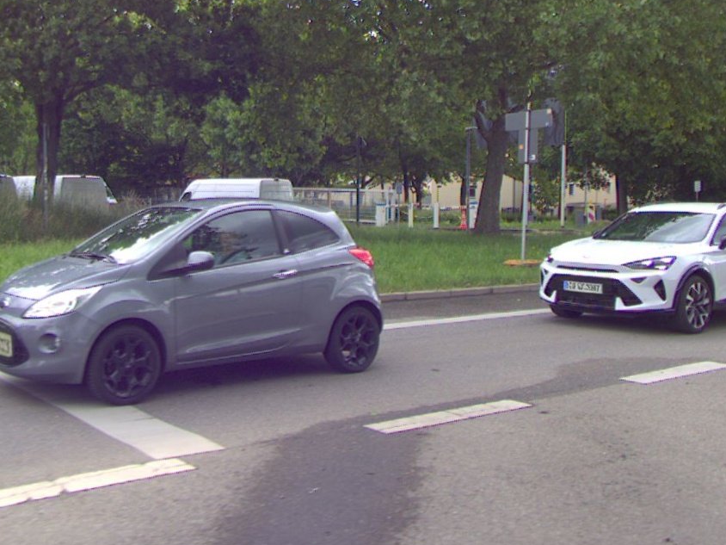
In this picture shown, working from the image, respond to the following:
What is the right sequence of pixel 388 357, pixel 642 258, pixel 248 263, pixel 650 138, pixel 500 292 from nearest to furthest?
1. pixel 248 263
2. pixel 388 357
3. pixel 642 258
4. pixel 500 292
5. pixel 650 138

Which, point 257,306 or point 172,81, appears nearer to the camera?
point 257,306

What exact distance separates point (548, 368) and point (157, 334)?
11.5ft

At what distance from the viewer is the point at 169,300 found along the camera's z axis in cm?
627

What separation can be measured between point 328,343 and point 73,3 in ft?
44.8

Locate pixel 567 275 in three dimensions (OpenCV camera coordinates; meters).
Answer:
(2.40, 0.02, 10.98)

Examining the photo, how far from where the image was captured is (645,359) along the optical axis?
336 inches

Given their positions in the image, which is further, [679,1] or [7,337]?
[679,1]

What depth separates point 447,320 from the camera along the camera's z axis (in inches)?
417

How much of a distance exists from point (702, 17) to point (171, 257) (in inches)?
721

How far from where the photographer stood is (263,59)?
2322 cm

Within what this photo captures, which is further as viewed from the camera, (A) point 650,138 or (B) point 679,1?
(A) point 650,138

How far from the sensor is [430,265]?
1456 centimetres

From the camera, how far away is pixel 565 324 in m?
10.7

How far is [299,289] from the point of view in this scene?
284 inches

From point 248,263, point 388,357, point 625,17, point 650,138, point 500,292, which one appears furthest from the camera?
point 650,138

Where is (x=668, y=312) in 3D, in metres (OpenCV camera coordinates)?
(3.53, 0.42, 11.01)

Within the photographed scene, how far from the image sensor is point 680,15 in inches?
833

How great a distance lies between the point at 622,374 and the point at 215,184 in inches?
1052

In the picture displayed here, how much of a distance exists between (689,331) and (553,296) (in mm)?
1623

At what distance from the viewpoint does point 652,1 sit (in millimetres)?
19662

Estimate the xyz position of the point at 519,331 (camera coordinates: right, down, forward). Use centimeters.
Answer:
(165, 60, 991)

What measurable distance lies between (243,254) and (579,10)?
46.9 ft
